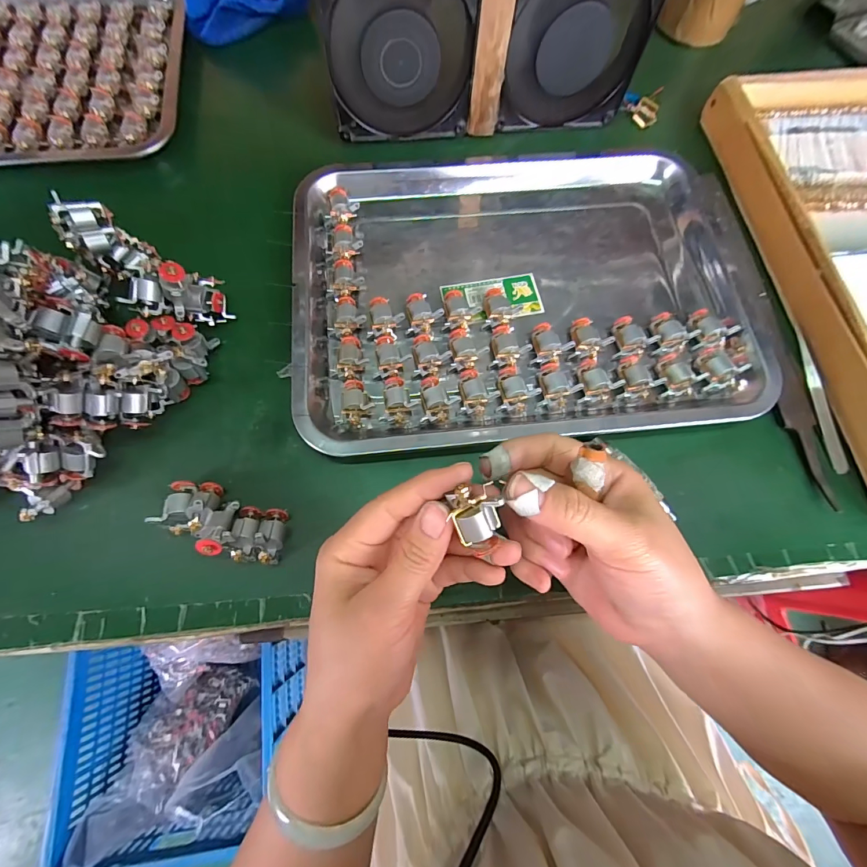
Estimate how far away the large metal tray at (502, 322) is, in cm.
32.5
